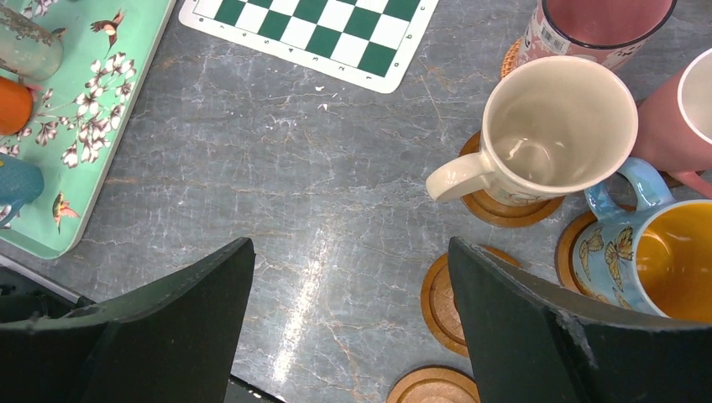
Teleop check — nudging the hand 8 cm forward, would it still be short of the half-hidden coaster located at (505, 216)? Answer yes or no.
yes
How far does the hand need to go straight ahead to be even with the blue-handled mug located at (663, 245)?
9.3 cm
How much does the wrist need to advance for the fingertips to be even with the pink cup located at (594, 29)?
24.1 cm
